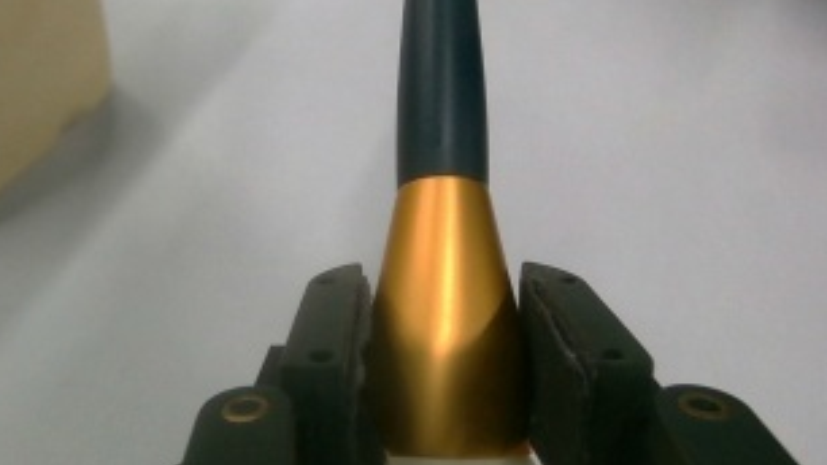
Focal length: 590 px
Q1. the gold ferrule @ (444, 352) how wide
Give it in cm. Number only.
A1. 2.1

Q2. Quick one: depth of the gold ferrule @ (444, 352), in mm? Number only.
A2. 82

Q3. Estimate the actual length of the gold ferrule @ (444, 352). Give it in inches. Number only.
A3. 1.6

